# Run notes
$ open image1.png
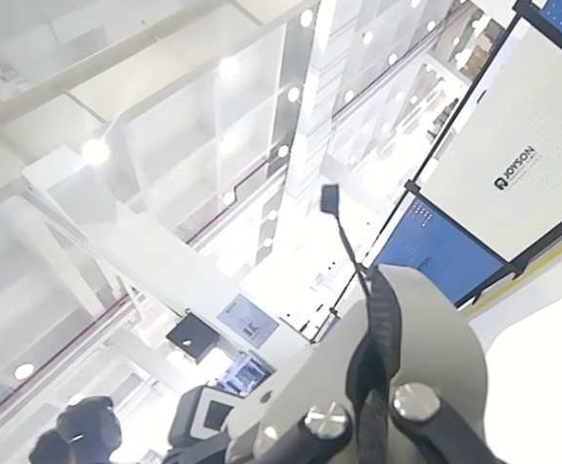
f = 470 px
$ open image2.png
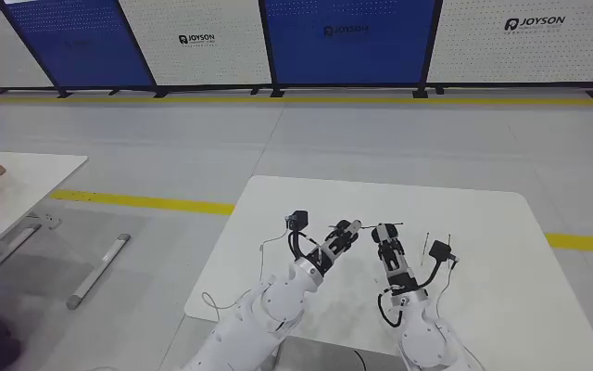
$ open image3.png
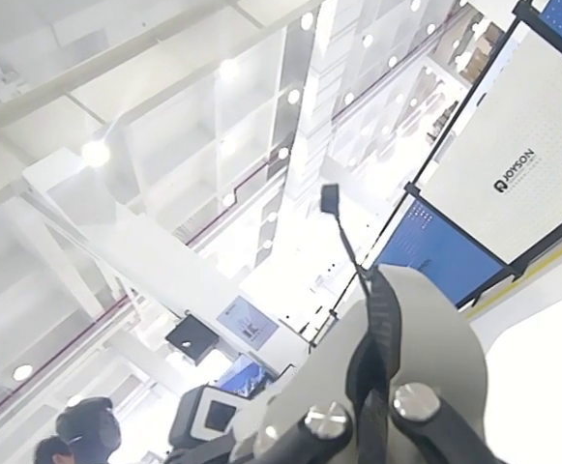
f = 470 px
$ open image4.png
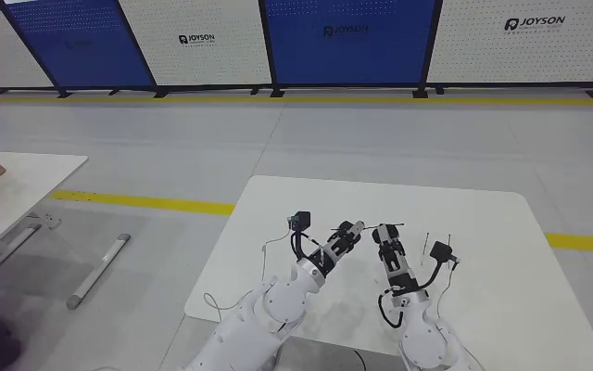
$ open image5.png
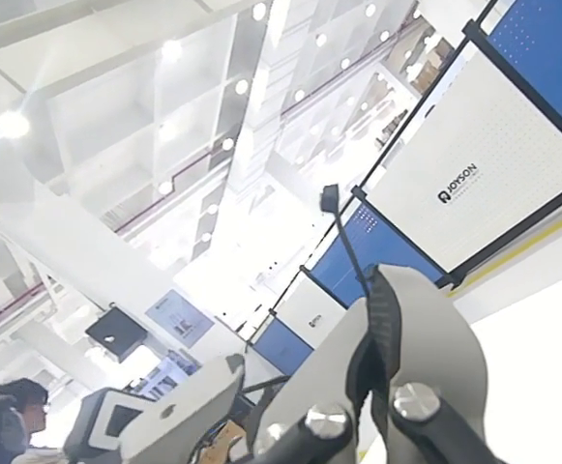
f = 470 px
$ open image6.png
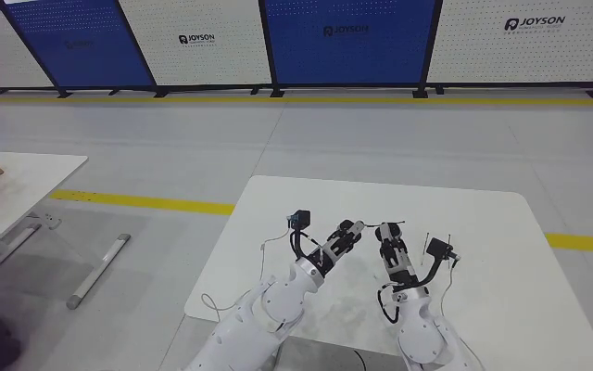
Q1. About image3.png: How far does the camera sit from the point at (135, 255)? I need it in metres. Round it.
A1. 6.4 metres

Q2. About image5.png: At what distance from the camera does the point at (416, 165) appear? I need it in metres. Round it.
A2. 2.9 metres

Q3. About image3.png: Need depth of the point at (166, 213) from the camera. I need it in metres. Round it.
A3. 8.4 metres

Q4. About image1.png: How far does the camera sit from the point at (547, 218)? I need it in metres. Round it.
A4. 2.6 metres

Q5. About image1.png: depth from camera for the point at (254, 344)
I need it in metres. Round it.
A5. 5.9 metres

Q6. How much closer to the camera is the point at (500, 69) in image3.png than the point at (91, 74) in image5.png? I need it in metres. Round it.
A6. 4.3 metres

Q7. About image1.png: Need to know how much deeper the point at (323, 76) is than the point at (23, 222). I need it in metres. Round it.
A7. 1.7 metres

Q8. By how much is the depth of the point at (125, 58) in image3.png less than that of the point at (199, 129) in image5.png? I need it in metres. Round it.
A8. 1.7 metres

